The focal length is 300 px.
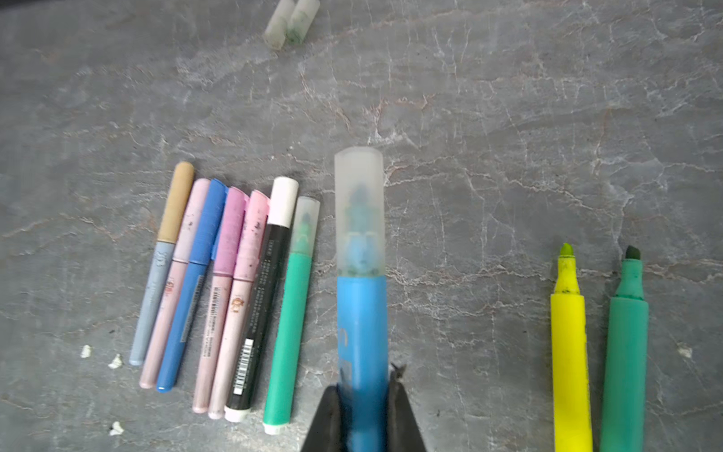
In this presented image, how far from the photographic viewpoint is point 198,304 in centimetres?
21.6

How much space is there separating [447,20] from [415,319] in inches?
7.76

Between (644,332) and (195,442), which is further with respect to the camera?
(195,442)

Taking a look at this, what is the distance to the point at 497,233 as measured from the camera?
18.1 cm

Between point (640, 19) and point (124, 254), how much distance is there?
1.279 ft

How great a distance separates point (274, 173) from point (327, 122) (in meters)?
0.052

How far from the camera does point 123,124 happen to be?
0.891 ft

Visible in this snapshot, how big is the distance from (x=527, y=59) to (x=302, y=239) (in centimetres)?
18.4

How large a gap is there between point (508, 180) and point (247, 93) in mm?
206

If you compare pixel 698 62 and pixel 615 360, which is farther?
pixel 698 62

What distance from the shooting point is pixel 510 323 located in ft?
0.555

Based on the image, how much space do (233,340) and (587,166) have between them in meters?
0.237

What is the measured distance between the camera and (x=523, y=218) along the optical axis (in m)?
0.180

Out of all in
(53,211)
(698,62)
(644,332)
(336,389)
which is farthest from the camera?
(53,211)

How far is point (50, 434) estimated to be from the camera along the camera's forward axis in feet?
0.716

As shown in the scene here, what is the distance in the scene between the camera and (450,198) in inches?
7.57

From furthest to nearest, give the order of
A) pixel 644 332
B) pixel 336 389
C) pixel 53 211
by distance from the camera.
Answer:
pixel 53 211 > pixel 644 332 > pixel 336 389

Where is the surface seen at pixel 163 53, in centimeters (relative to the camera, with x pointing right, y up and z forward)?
(-18.0, 14.7, 28.1)

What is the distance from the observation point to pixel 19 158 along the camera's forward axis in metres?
0.292

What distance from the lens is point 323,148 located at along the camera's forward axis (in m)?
0.221

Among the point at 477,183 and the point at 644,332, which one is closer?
the point at 644,332

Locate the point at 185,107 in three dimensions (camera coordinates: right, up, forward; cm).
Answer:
(-14.9, 9.4, 26.0)

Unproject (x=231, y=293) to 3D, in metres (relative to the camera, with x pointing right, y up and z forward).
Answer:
(-0.085, -0.042, 0.200)
